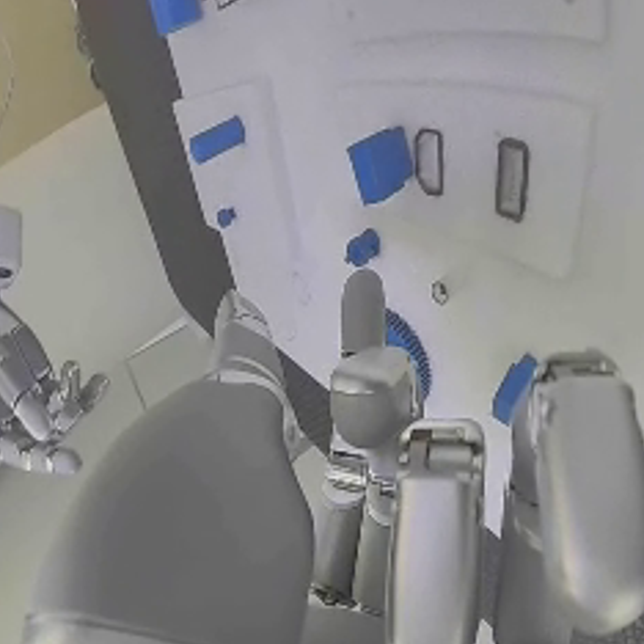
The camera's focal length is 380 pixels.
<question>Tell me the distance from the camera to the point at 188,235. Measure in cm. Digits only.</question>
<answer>50.3</answer>
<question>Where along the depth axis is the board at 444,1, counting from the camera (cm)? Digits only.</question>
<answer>11.2</answer>
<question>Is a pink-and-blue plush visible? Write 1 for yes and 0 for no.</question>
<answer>0</answer>
